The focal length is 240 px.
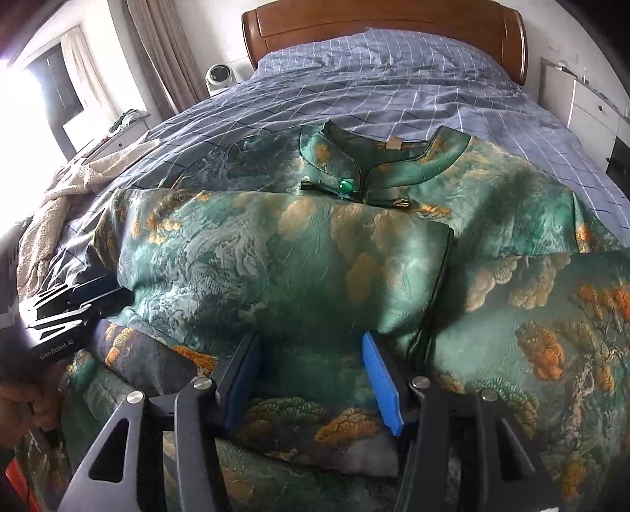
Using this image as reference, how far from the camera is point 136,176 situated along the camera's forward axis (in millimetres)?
332

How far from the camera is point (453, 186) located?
5.80 inches

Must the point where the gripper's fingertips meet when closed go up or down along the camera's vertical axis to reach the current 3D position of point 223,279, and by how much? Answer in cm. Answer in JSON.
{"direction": "up", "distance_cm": 3.3}

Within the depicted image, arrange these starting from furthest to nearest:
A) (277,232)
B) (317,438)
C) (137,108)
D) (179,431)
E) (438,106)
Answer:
(137,108) → (438,106) → (277,232) → (317,438) → (179,431)

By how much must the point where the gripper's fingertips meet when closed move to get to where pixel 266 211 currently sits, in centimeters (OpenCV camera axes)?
(-2.6, -7.2, 0.5)

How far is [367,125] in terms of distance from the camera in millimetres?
294

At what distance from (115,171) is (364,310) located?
61.6cm

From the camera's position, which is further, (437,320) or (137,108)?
(137,108)

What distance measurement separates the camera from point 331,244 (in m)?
0.12

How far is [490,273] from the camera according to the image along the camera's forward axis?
0.10 m

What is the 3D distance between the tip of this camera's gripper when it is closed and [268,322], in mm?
27

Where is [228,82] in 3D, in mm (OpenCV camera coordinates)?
(-648, -1525, 1407)

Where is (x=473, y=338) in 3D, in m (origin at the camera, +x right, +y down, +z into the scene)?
(0.072, 0.029, 0.087)

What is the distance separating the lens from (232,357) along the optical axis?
93 millimetres

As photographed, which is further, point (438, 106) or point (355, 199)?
point (438, 106)

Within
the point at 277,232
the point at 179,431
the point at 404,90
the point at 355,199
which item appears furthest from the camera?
the point at 404,90

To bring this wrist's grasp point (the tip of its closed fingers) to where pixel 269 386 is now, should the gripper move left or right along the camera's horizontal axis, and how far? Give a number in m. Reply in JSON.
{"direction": "left", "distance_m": 0.020}

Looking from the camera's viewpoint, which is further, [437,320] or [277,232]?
[277,232]

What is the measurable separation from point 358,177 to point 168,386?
0.603 feet

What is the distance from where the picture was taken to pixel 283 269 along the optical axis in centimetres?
12.3

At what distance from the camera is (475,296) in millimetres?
100

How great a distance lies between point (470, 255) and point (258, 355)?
0.405ft

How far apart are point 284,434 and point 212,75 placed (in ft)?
7.08

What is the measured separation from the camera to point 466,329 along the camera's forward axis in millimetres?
92

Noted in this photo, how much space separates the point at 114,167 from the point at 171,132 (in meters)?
0.21

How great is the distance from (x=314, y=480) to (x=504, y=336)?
0.333 ft

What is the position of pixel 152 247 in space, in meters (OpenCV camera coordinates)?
(-0.120, -0.020, 0.157)
